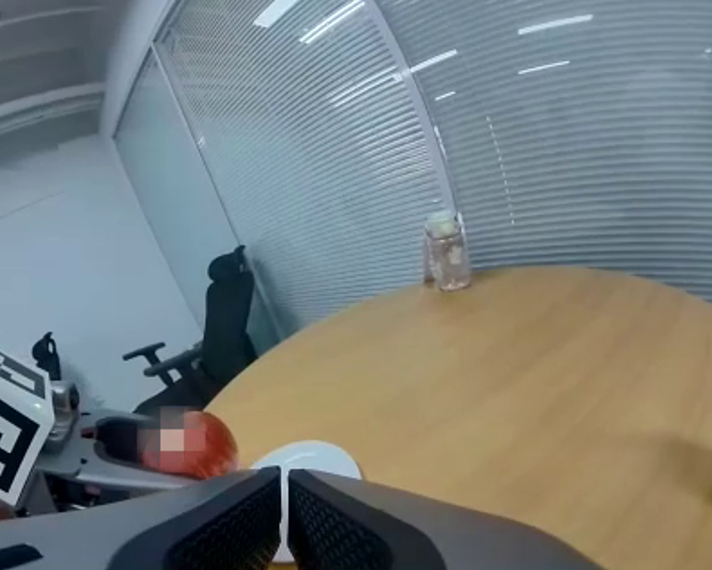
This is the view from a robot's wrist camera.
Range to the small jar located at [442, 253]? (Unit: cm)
66.8 cm.
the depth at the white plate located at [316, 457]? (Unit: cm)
27.5 cm.
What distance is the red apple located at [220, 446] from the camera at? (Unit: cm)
16.6 cm.
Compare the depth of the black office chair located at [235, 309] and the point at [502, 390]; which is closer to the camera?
The point at [502, 390].
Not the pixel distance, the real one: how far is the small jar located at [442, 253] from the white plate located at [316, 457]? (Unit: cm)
53.9 cm.
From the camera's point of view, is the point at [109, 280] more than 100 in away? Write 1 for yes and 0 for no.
0
